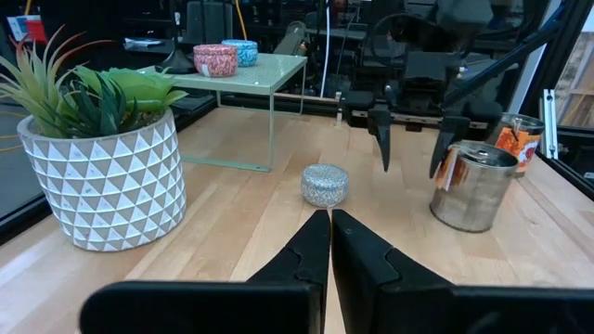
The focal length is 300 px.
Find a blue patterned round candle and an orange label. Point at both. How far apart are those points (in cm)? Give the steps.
Blue patterned round candle: at (325, 179), depth ≈ 37.8 cm
Orange label: at (522, 147), depth ≈ 46.1 cm
Difference across the image ≈ 31.7 cm
Depth difference = 46.1 − 37.8 = 8.3 cm
Distance = √(difference across the image² + depth difference²) = √(31.7² + 8.3²) = 32.8 cm
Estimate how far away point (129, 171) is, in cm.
27.0
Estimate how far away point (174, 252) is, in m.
0.303
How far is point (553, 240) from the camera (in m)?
0.352
